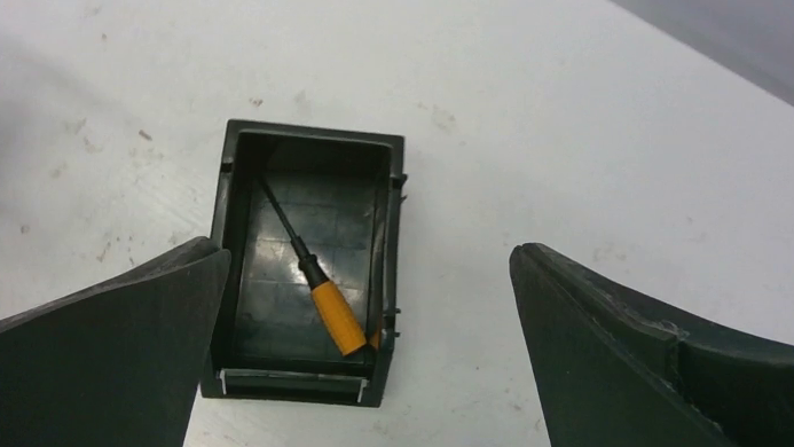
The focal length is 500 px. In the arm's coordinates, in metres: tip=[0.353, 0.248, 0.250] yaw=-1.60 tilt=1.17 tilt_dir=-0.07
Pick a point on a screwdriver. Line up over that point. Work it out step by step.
Screwdriver: at (337, 315)
Where the gripper would land: (338, 303)
Offset right in the image ≈ -0.001 m
Offset up in the image ≈ -0.008 m
Image right, in the arm's axes = (cos(yaw), sin(yaw)) = (cos(-1.60), sin(-1.60)) = (-0.029, -1.000)
Image up, in the arm's axes = (-sin(yaw), cos(yaw)) = (1.000, -0.029)
Move = offset right × image right + offset up × image up = -0.001 × (-0.029, -1.000) + (-0.008) × (1.000, -0.029) = (-0.008, 0.001) m
Goal = tip + move = (0.353, 0.248) + (-0.008, 0.001) = (0.345, 0.249) m
Distance to move = √((-0.008)² + 0.001²) = 0.008 m
Lined up to begin with (within 0.02 m)? 0.008 < 0.02, so yes
